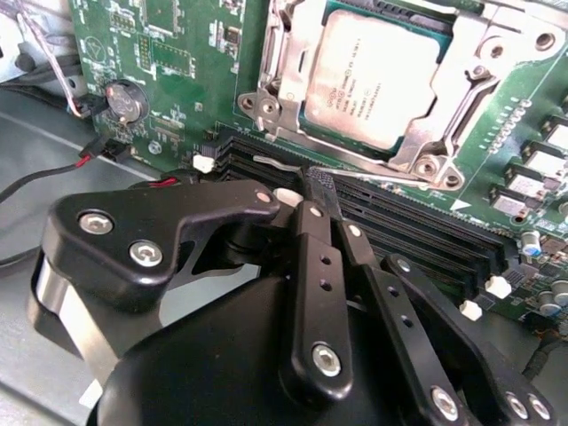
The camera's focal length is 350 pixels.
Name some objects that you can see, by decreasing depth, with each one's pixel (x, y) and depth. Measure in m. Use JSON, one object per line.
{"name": "black cable", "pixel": [35, 92], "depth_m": 0.231}
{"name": "black cable", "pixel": [35, 77], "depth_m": 0.215}
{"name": "black cable", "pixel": [551, 340], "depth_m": 0.158}
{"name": "green motherboard", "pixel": [192, 61], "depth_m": 0.157}
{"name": "silver capacitor", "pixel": [548, 307], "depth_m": 0.157}
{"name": "silver capacitor", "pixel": [559, 288], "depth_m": 0.152}
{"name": "silver capacitor", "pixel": [531, 246], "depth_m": 0.141}
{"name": "metal CPU socket bracket", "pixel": [484, 49], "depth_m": 0.109}

